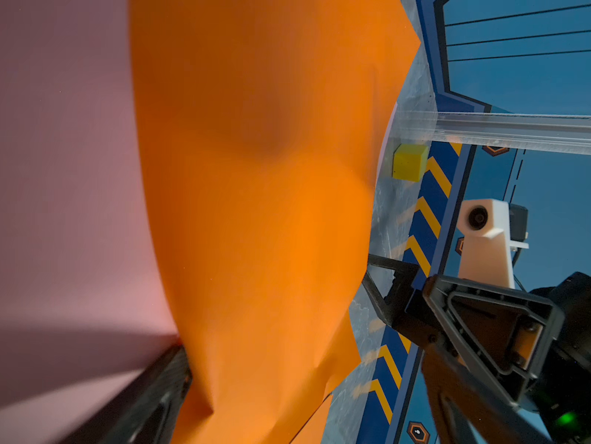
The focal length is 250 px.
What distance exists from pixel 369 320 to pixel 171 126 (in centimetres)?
36.3

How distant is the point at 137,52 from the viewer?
64 millimetres

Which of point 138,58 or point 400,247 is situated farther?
point 400,247

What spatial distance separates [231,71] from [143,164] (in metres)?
0.037

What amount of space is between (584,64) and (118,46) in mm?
456

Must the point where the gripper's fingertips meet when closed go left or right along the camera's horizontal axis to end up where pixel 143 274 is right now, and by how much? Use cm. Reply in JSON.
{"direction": "left", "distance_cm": 5.2}

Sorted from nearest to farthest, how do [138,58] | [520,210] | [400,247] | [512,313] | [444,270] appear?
1. [138,58]
2. [512,313]
3. [520,210]
4. [400,247]
5. [444,270]

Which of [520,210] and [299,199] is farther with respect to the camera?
[520,210]

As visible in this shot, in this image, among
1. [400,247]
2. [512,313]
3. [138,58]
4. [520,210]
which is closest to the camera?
[138,58]

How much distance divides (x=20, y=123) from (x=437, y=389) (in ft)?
0.451

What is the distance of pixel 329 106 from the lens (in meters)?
0.121

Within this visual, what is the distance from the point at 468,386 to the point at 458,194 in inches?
20.61

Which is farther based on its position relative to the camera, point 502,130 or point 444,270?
point 444,270

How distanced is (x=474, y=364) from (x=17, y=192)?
207 millimetres

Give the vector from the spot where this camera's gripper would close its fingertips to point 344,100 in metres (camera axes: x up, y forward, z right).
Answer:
(0.110, 0.035, 0.022)

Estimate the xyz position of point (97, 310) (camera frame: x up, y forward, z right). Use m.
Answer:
(-0.023, 0.073, -0.055)

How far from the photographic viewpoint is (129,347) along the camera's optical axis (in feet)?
0.271

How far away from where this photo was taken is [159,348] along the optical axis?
9.1cm

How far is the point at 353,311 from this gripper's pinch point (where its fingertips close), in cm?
20.2

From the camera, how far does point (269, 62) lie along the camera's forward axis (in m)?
0.087

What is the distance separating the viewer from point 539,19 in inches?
9.07

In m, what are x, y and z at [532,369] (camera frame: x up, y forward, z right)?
(-0.082, 0.142, 0.141)

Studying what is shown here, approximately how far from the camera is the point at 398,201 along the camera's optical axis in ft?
1.121

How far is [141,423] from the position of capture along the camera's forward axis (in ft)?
0.236

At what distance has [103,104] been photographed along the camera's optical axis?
62 mm

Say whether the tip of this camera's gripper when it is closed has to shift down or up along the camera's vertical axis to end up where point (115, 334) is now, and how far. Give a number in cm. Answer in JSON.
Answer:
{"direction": "up", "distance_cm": 1.7}

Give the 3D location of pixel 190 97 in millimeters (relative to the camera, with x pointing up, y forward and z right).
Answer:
(33, 72, -30)
